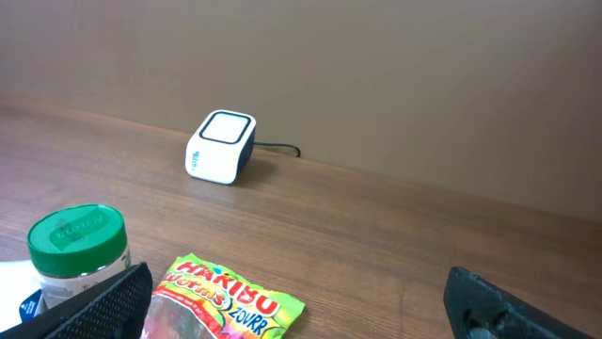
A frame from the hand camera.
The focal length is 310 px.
Prompt: Q: lateral offset of the jar at (78, 238) from the end effector's fingertips. (Unit: centimeters)
Response: That's 17.2 cm to the left.

Prompt: What's the camera depth reading for the jar at (78, 238) (centimeters)?
Response: That's 23.6 cm.

